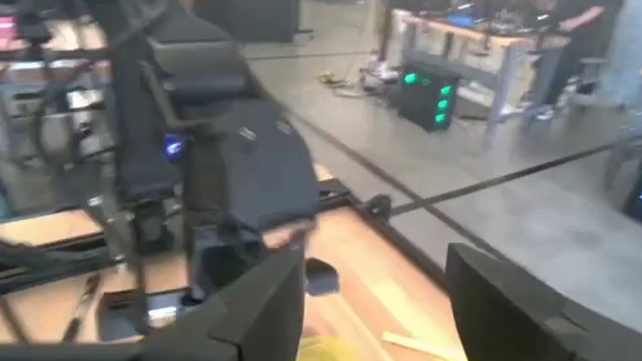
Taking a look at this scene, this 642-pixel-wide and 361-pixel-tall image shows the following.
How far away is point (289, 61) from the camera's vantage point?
5.473 metres

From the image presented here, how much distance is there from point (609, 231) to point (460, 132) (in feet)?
5.304

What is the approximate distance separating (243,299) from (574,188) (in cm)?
344.4

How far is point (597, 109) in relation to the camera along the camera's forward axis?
4.735 meters

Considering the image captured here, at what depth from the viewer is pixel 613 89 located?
15.330 ft

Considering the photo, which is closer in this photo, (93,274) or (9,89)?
(93,274)

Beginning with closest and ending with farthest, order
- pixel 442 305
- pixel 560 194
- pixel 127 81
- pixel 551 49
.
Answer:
pixel 127 81
pixel 442 305
pixel 560 194
pixel 551 49

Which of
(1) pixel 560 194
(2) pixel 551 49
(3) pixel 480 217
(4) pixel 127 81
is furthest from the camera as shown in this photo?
(2) pixel 551 49

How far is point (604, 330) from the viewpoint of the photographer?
6.0 cm

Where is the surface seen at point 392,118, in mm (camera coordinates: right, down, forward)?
(696, -598, 4051)

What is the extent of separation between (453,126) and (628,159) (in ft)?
4.781

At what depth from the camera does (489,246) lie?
7.434 ft

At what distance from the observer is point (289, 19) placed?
548.9cm

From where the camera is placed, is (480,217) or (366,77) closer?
(480,217)

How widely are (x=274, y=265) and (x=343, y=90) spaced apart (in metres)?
4.759

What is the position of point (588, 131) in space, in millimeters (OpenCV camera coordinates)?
(2713, -496, 4088)

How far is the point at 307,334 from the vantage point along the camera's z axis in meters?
0.549

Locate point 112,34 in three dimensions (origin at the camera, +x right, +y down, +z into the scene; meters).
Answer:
(-0.233, -0.164, 0.481)

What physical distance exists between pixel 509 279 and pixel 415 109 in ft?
13.210

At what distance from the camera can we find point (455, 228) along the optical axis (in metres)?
2.412

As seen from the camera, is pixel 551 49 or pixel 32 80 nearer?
pixel 32 80

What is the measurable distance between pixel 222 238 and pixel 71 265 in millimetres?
446

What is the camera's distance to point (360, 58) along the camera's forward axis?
210.79 inches
